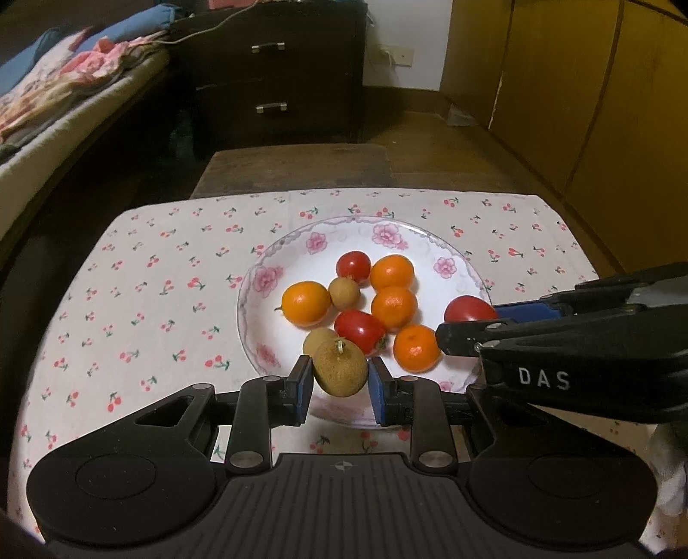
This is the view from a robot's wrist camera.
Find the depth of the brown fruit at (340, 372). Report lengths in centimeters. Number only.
14.6
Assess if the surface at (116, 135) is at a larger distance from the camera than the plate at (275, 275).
Yes.
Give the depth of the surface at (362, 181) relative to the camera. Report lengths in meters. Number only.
0.412
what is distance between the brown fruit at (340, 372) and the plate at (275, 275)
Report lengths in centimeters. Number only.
13.4
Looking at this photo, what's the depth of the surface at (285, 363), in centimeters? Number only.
21.5
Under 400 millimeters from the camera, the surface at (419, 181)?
No.
